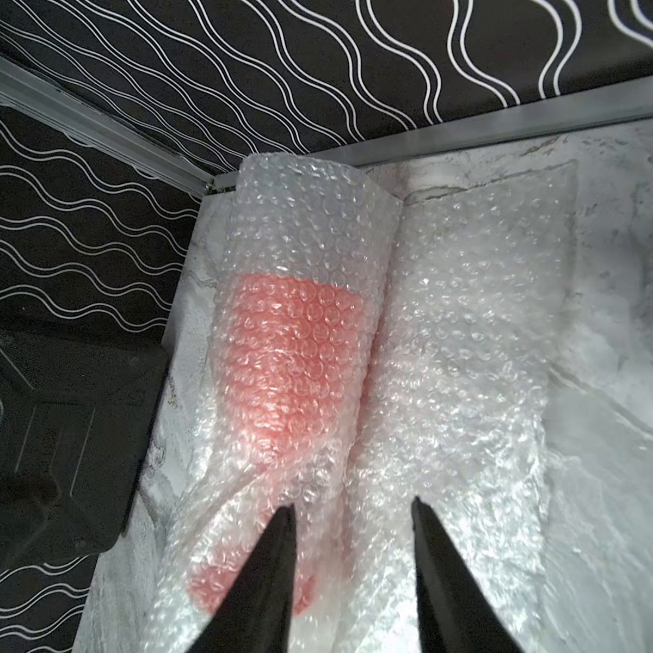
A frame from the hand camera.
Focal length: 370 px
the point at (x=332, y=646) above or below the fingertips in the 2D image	Below
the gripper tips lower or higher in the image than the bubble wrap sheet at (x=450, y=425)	Lower
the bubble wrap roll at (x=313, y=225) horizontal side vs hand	Left
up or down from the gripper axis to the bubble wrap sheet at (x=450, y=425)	Down
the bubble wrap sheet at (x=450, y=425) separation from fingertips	11.1 cm
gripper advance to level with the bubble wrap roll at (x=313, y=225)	13.9 cm
